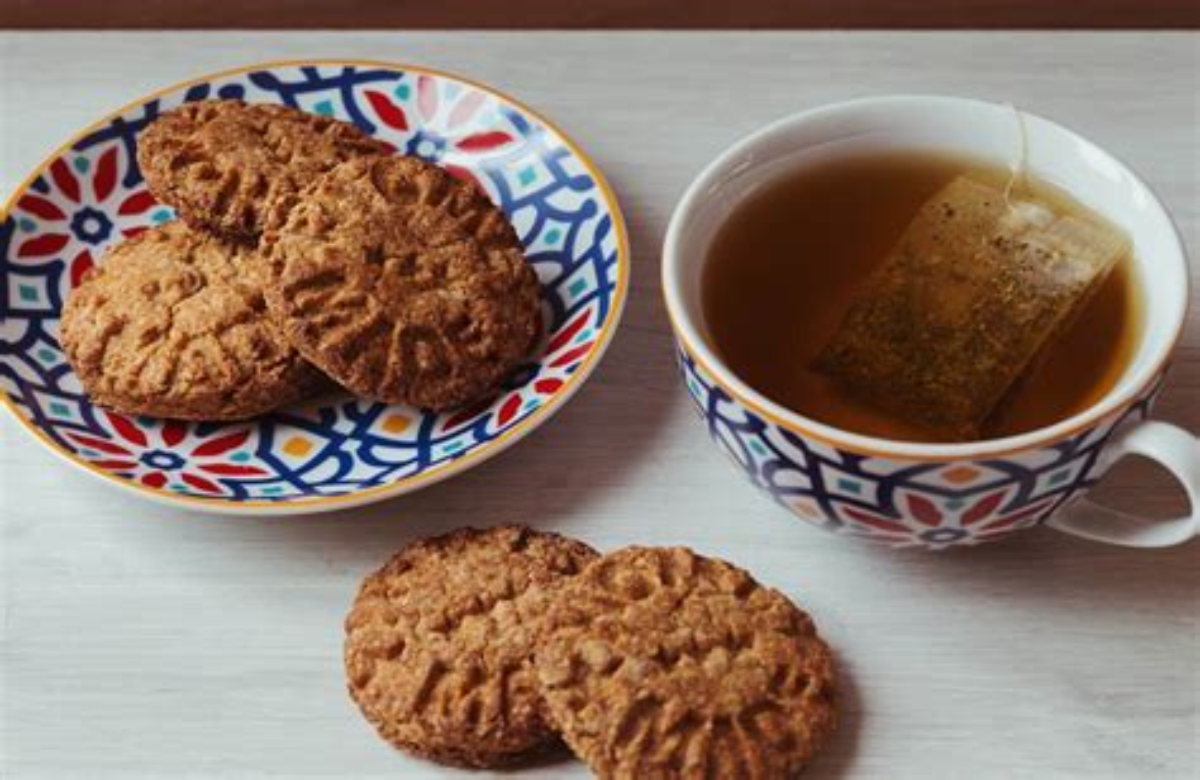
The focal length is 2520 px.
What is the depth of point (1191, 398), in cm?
55.0
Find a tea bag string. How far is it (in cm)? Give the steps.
Pixel: (1018, 160)
Opposite edges: (1013, 208), (1018, 110)
Span in the image = sqrt((1018 - 1013)^2 + (208 - 110)^2) = 98 px
True span ≈ 2.1 cm
Depth = focal length * true span / span in the image = 2520 * 2.1 / 98 = 54.0 cm
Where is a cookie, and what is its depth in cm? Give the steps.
Pixel: (401, 282)
Opposite edges: (277, 208), (525, 353)
Span in the image = sqrt((525 - 277)^2 + (353 - 208)^2) = 287 px
True span ≈ 6.1 cm
Depth = focal length * true span / span in the image = 2520 * 6.1 / 287 = 53.6 cm
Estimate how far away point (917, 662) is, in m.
0.511
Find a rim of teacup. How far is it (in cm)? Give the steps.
Pixel: (889, 444)
Opposite edges: (667, 267), (1168, 358)
Span in the image = sqrt((1168 - 667)^2 + (358 - 267)^2) = 509 px
True span ≈ 9.7 cm
Depth = focal length * true span / span in the image = 2520 * 9.7 / 509 = 48.0 cm
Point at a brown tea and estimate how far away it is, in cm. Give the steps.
Pixel: (831, 264)
Opposite edges: (710, 254), (1135, 340)
Span in the image = sqrt((1135 - 710)^2 + (340 - 254)^2) = 434 px
True span ≈ 9.1 cm
Depth = focal length * true span / span in the image = 2520 * 9.1 / 434 = 52.8 cm
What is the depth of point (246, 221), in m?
0.553
